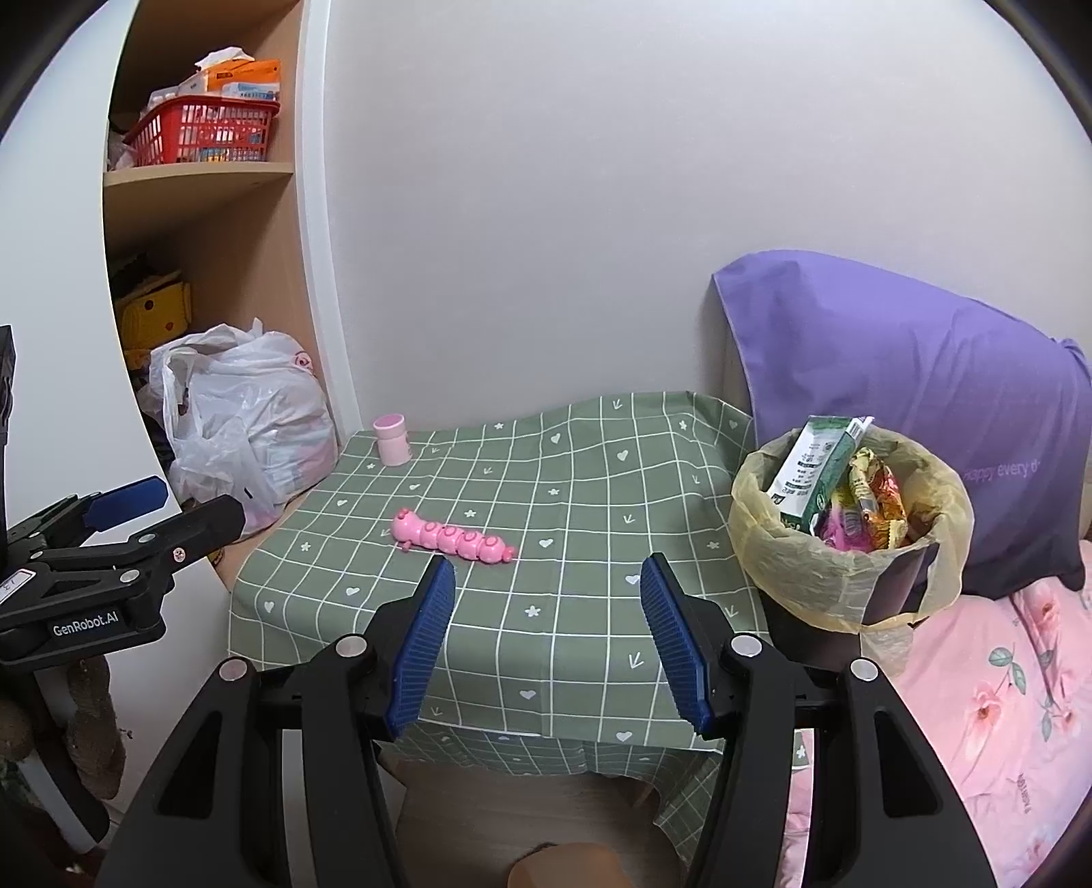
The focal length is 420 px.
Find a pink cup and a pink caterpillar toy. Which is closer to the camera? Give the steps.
Pink cup: pixel (392, 439), depth ≈ 60.0 cm
Pink caterpillar toy: pixel (411, 529), depth ≈ 45.2 cm
Comparison: 45.2 < 60.0
Answer: pink caterpillar toy
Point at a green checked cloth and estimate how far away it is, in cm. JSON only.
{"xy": [547, 680], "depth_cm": 33.9}
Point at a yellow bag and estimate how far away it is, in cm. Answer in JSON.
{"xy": [820, 584], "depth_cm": 25.7}
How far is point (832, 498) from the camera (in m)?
0.335
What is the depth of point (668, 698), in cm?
32.6
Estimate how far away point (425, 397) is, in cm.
68.1
